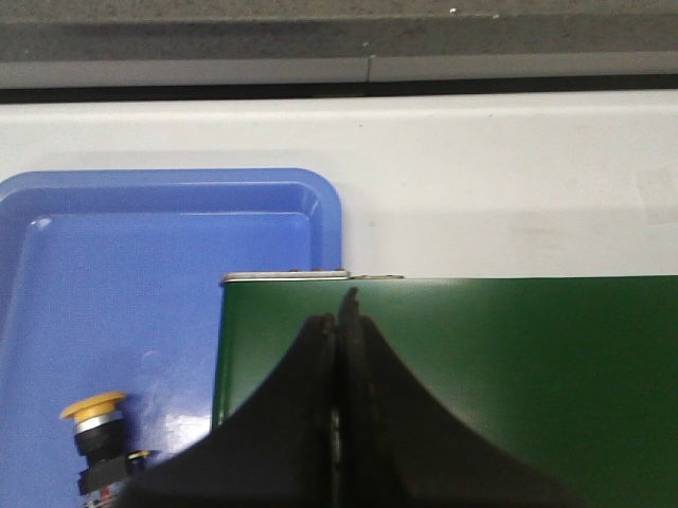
(1) Give me the depth of the spot at [185, 65]. Round it. Don't use digits.
Solution: Forty-one centimetres
(2) Please compare the spot at [297, 464] and the spot at [97, 265] and say which is nearer to the camera.
Solution: The spot at [297, 464]
(3) I wonder if the spot at [458, 405] is further away from the camera than the spot at [30, 378]. Yes or no?
Solution: No
(4) How much distance lies between the spot at [30, 378] and the spot at [97, 265], point to point? Round it. Don't use digits.
Solution: Nine centimetres
(5) Please report the distance between the lens and the spot at [295, 219]. Round it. Don't use digits.
Solution: Forty centimetres
(6) Camera distance of the spot at [446, 262]? Round it. Don't use digits.
Solution: Thirty-nine centimetres
